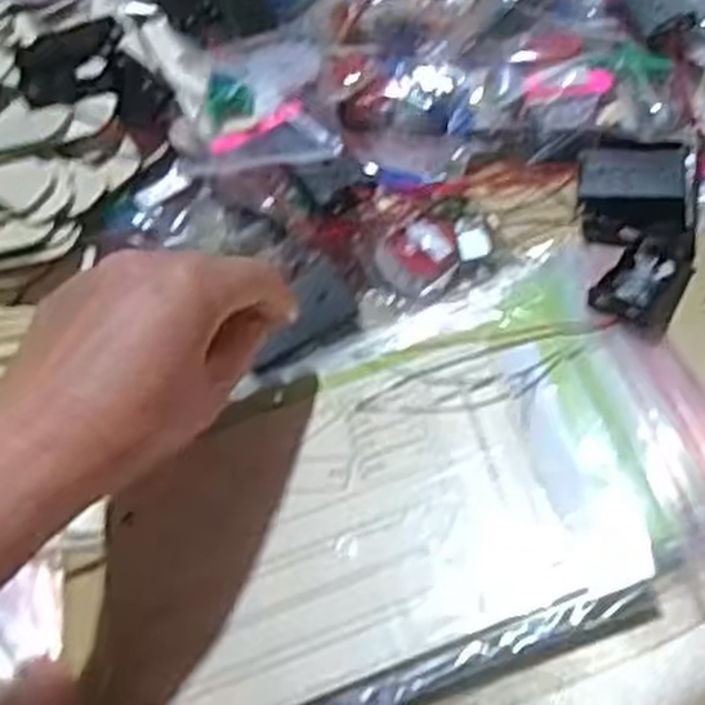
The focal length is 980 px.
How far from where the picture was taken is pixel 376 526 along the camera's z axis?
41.7cm

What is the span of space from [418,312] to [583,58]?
0.571ft

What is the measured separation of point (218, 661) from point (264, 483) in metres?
0.072

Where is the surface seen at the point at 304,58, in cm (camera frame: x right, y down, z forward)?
(-2.6, -16.3, 53.9)

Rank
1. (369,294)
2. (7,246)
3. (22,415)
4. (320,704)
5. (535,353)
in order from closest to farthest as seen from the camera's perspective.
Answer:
(22,415) → (320,704) → (535,353) → (369,294) → (7,246)

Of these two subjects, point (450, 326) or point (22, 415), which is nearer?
point (22, 415)

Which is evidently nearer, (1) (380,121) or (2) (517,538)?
(2) (517,538)

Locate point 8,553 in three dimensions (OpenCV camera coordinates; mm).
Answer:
(-103, 60, 337)

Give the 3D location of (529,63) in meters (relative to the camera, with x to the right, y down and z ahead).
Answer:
(0.097, -0.159, 0.519)

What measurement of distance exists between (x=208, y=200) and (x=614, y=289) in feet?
0.762

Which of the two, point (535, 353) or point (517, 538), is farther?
point (535, 353)

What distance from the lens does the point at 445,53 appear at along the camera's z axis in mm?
530

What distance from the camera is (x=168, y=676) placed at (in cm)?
40.6

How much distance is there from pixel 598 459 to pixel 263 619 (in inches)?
5.74

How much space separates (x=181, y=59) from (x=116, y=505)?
25.7 centimetres

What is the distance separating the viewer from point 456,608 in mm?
390

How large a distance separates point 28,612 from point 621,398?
0.260m

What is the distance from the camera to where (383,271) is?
490mm

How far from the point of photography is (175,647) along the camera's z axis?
0.411m

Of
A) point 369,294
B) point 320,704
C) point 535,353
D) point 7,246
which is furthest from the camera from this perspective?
point 7,246

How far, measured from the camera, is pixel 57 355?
1.190 feet

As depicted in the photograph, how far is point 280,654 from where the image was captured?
0.398 meters

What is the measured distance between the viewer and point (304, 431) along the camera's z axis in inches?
17.78
